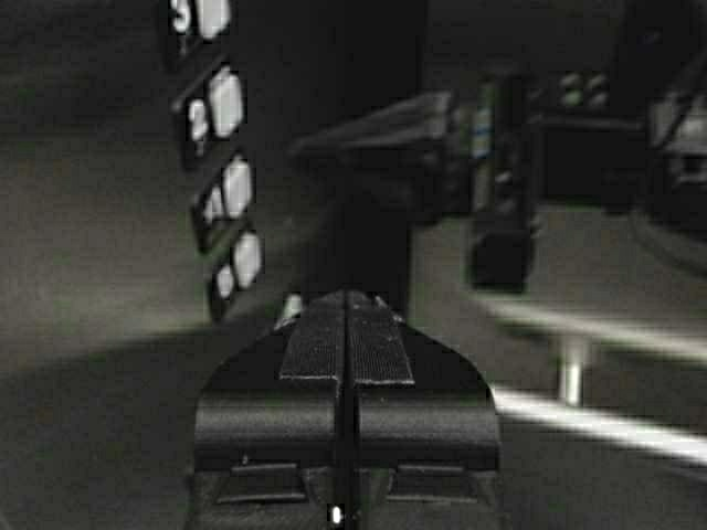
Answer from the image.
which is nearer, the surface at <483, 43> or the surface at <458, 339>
The surface at <483, 43>
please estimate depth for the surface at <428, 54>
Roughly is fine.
43 centimetres
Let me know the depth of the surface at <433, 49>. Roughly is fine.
43 centimetres
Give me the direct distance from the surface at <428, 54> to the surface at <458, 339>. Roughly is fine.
22 centimetres
